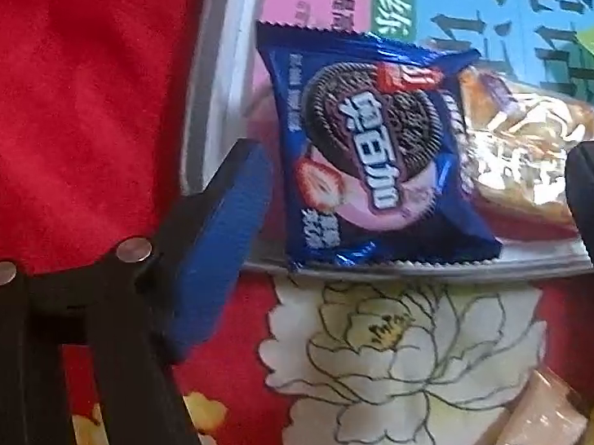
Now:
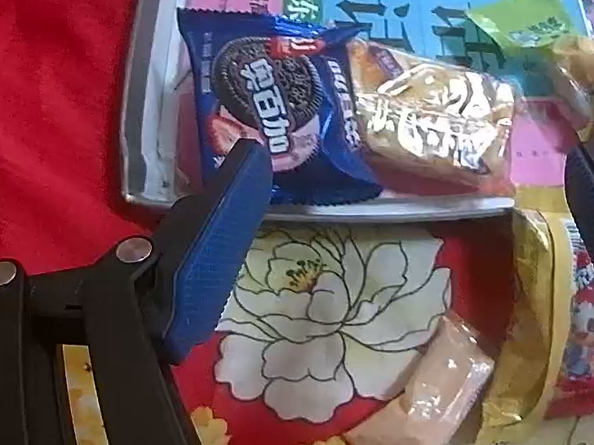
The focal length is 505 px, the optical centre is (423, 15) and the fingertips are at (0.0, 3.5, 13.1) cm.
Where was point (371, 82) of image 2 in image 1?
[482, 117]
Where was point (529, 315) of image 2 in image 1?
out of view
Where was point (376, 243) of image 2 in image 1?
[473, 297]
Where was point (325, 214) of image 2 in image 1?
[424, 270]
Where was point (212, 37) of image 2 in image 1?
[302, 61]
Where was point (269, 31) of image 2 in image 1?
[373, 56]
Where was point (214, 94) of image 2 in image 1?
[304, 132]
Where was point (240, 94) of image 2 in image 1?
[337, 135]
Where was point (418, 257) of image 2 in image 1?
[516, 310]
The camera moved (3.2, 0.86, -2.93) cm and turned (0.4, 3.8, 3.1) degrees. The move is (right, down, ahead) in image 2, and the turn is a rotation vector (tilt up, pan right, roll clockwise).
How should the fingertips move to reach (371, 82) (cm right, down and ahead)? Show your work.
Same point in image 1: (482, 117)
Lens distortion: small
Without the rotation = (482, 117) rotated by (-0.4, -3.8, -3.1) degrees = (454, 118)
Shift in x = 454 - 371 = 83 px
Pixels from centre = 454 - 423 = 31 px
Depth = (focal length × move right - pixels from centre × move ahead) / shift = (505 × 3.2 - 31 × (-2.93)) / 83 = (1616 - (-90.83)) / 83 = 1706.83 / 83 = 20.6 cm
Right of the camera = (x - centre x) × depth / focal length = (371 - 423) × 20.6 / 505 = -2.1 cm
Down from the camera = (y - centre y) × depth / focal length = (82 - 15) × 20.6 / 505 = 2.7 cm
From the fingertips = (right, down, depth) - fingertips = (-2.1, 2.7, 20.6) - (0.0, 3.5, 13.1) = (-2.1, -0.8, 7.5) cm
Would closing now pinch that exact spot? no
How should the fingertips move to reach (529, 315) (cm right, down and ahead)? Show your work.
Same point in image 1: out of view, so can't triangulate
Depth by eye ≈ 17.7 cm
Right of the camera ≈ 4.3 cm
Down from the camera ≈ 12.3 cm
From the fingertips = (right, down, depth) - fingertips = (4.3, 12.3, 17.7) - (0.0, 3.5, 13.1) = (4.3, 8.8, 4.6) cm
Would closing now pinch that exact spot? no
